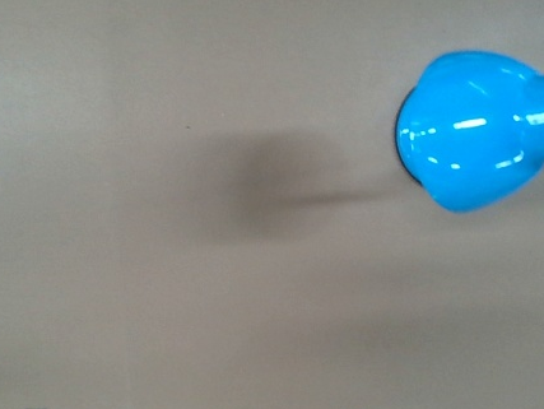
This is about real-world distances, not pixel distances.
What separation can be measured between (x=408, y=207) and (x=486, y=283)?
143mm

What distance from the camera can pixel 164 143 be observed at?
55.7 centimetres

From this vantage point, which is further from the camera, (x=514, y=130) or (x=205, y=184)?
(x=205, y=184)

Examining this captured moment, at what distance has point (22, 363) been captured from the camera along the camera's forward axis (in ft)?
1.810

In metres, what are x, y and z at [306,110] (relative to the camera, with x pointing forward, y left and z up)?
(0.578, -0.038, 0.107)

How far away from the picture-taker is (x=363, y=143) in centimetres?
59.1

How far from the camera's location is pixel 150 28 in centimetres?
54.5

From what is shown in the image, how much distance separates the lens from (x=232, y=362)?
0.590 metres

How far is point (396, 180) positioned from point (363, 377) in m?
0.249

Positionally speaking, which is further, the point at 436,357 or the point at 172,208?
the point at 436,357

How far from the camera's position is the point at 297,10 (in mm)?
567

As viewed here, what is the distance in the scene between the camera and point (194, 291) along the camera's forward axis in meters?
0.576

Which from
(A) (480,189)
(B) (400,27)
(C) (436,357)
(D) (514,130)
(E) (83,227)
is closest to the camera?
(D) (514,130)

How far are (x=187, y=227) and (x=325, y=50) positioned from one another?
0.254 meters

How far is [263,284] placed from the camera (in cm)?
58.8

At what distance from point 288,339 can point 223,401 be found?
11.3 centimetres

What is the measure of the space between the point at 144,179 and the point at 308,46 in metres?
0.238

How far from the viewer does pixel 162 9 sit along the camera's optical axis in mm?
545

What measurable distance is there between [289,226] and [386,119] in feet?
0.547

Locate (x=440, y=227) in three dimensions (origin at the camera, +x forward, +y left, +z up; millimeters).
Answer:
(614, -203, -29)

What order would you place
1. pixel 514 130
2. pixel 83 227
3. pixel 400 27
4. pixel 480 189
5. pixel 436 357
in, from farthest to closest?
pixel 436 357
pixel 400 27
pixel 83 227
pixel 480 189
pixel 514 130

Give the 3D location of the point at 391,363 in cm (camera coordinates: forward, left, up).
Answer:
(62.0, -15.1, -20.1)
